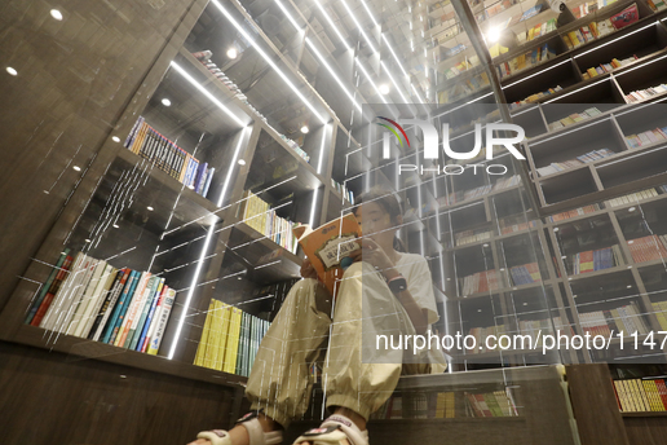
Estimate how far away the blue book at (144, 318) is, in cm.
113.7
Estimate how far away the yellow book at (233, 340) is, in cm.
133.4
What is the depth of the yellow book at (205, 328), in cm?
125.9
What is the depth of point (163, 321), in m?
1.175
